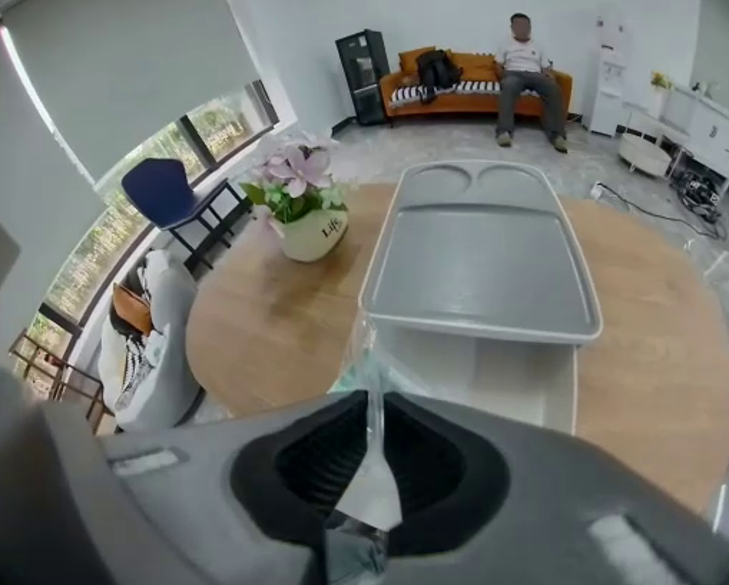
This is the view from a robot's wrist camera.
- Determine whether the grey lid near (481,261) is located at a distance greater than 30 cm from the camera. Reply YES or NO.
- NO
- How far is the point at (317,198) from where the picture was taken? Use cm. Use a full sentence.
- The point at (317,198) sits 27.0 cm from the camera.
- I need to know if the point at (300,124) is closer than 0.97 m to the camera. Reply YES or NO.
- NO
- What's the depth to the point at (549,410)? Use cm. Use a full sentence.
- The point at (549,410) sits 16.0 cm from the camera.
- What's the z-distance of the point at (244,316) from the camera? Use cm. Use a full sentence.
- The camera is separated from the point at (244,316) by 33.8 cm.
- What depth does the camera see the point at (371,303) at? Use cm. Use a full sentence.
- From where the picture was taken, the point at (371,303) is about 18.2 cm away.
